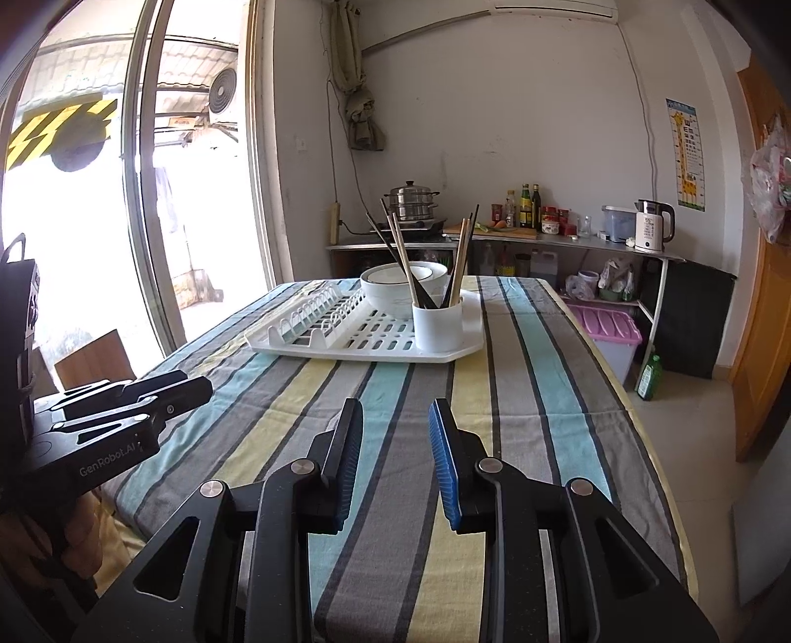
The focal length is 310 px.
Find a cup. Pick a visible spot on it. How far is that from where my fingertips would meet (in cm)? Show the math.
Where the fingertips would meet: pixel (395, 416), depth ≈ 12.9 cm
Cup: pixel (438, 329), depth ≈ 38.6 cm
Ahead = object depth - fingertip depth = 38.6 - 12.9 = 25.7 cm
Right of the fingertips ≈ 5.6 cm
Down from the fingertips ≈ -4.0 cm
Distance = √(ahead² + right² + down²) = √(25.7² + 5.6² + (-4.0)²) = 26.6 cm
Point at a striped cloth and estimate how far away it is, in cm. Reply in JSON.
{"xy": [548, 407], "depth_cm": 28.9}
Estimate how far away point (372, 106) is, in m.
1.52
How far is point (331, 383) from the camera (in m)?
0.37
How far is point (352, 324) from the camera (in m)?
0.53
